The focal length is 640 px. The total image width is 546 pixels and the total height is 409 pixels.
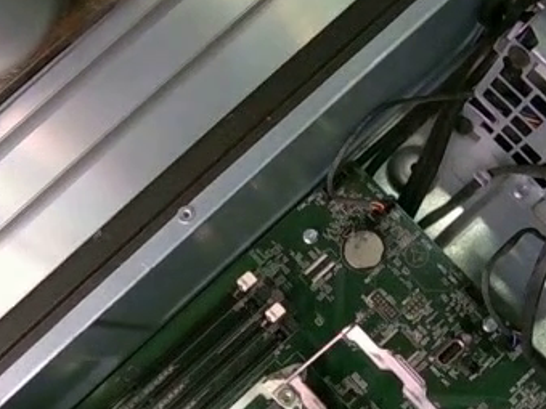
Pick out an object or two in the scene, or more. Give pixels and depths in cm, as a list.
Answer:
- cpu cover [405, 377]: 26.0 cm

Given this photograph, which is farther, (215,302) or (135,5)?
(135,5)

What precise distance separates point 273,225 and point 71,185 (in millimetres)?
122

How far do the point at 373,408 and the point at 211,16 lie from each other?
23.8 centimetres

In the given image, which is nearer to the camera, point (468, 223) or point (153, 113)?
point (468, 223)

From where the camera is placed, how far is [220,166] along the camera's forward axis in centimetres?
18.4

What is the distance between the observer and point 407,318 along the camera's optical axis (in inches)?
12.53

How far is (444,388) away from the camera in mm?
310

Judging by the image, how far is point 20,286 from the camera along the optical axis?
35.4cm

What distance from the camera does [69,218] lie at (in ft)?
1.183

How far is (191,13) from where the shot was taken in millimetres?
381

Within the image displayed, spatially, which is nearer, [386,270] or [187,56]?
[386,270]

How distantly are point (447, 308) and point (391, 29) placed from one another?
17.3 cm

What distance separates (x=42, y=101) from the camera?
0.375 metres

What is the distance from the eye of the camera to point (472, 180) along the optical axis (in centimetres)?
34.6

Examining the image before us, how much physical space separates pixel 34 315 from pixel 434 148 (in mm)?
235

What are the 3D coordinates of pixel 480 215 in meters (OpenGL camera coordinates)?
(0.112, -0.006, -0.342)

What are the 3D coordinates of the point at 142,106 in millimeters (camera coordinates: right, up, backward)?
(-75, 56, -371)
